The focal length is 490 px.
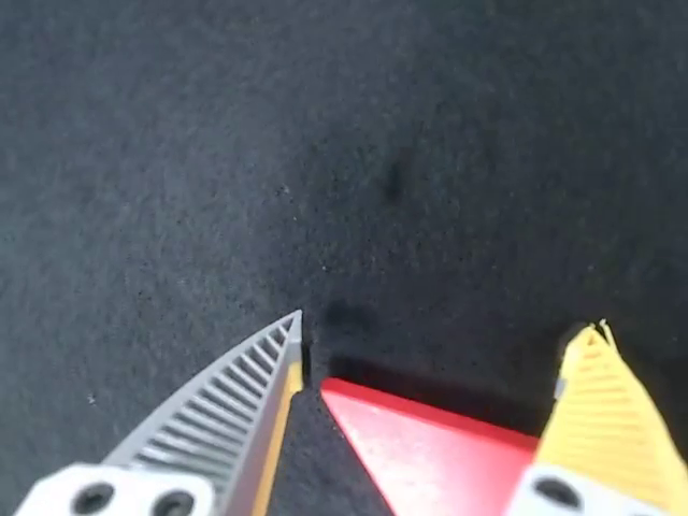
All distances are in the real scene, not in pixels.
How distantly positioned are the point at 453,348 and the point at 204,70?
92mm

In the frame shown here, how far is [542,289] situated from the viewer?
0.371 feet

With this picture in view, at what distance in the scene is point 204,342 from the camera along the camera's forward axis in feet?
0.440

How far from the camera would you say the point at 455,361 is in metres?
0.121

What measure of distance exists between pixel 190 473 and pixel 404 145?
0.263ft

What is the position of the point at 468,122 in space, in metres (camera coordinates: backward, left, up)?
(-0.110, -0.030, 0.029)

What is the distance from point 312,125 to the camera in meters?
0.118

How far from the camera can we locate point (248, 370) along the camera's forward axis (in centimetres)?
10.3

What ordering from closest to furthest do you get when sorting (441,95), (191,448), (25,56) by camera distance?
(191,448)
(441,95)
(25,56)

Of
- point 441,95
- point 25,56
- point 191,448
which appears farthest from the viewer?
point 25,56

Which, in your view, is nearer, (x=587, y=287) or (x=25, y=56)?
(x=587, y=287)

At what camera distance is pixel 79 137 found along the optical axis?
0.133m

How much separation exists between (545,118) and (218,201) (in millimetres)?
80

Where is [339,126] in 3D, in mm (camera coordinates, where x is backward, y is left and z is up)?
(-117, -2, 30)

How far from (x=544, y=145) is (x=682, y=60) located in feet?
0.100

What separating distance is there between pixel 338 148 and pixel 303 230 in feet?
0.072

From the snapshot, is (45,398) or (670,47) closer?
(670,47)

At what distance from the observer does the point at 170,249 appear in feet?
0.434

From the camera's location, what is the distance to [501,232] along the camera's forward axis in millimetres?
113

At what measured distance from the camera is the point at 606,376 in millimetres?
98

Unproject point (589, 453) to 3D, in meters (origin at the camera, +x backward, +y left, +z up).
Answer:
(-0.082, -0.043, -0.034)

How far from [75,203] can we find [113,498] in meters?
0.091
